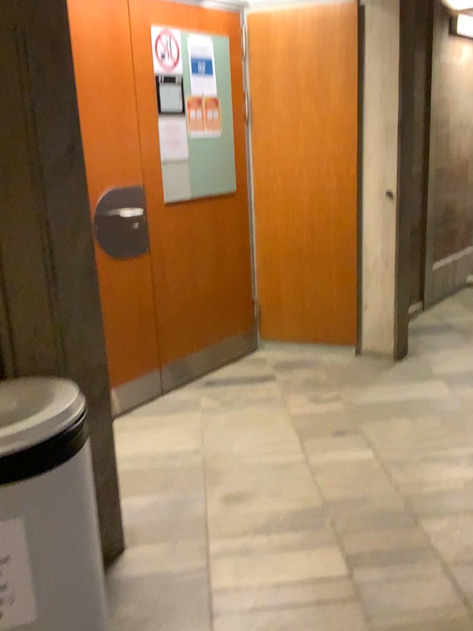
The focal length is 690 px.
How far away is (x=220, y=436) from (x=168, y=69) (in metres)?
1.92

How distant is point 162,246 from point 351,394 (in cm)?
133

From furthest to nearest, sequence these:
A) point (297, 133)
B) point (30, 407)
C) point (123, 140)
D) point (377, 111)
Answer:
1. point (297, 133)
2. point (377, 111)
3. point (123, 140)
4. point (30, 407)

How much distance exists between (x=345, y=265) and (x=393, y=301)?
14.9 inches

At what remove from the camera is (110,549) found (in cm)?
235

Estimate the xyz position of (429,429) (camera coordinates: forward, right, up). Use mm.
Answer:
(3306, 940, -559)

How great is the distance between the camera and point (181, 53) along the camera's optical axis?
3695 millimetres

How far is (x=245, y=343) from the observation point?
14.7 ft

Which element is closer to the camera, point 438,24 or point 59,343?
point 59,343

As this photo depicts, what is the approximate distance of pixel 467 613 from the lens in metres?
2.01

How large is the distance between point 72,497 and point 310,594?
0.87m

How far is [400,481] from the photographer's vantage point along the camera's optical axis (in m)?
2.83

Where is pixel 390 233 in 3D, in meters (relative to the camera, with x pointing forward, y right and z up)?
(4.08, 0.92, 0.49)

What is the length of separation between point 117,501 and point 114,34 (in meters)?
2.19

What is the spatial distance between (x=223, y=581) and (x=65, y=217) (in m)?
1.26

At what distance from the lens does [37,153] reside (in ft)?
6.54

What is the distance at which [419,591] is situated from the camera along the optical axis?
2126mm

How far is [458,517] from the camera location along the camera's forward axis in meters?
2.53

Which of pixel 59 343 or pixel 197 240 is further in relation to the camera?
pixel 197 240

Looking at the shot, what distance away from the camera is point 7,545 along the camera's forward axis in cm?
167

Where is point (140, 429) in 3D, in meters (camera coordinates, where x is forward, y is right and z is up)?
(3.50, -0.49, -0.58)

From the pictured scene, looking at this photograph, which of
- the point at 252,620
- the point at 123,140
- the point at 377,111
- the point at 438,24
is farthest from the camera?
the point at 438,24
